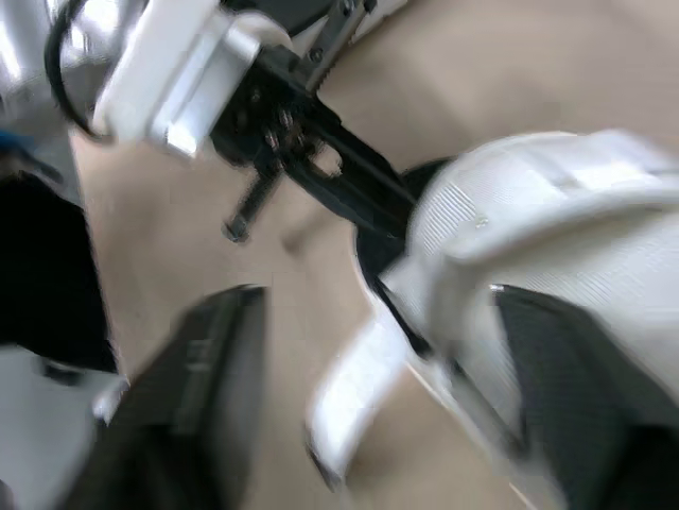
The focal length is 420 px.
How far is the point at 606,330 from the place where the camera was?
0.074 meters

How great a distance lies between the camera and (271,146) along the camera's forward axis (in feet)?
0.523

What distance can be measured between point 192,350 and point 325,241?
0.163 meters

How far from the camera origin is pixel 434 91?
0.239m

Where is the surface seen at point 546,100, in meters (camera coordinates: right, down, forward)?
(0.110, -0.084, 0.221)

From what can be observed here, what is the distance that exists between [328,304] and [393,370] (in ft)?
0.271

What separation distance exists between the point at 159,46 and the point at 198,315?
73 mm

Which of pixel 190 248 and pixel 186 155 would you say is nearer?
pixel 186 155

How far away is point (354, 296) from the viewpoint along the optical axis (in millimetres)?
209

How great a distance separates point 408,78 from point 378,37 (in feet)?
0.141

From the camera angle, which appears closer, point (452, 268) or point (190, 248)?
point (452, 268)

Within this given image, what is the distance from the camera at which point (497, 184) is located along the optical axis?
4.47 inches

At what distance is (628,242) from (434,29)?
0.209 m

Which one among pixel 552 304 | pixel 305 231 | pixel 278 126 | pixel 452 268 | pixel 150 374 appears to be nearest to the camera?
pixel 150 374

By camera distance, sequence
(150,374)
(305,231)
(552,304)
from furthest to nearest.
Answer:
(305,231)
(552,304)
(150,374)

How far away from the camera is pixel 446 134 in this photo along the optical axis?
0.226 meters

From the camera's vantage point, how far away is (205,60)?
111mm

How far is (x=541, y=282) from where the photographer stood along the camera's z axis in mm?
106

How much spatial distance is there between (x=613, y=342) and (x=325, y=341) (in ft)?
0.486

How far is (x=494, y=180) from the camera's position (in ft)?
0.376

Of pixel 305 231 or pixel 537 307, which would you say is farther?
pixel 305 231

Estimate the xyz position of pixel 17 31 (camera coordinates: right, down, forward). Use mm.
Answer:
(-142, -100, 182)

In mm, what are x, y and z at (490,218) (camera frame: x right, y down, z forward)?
(39, -10, 110)
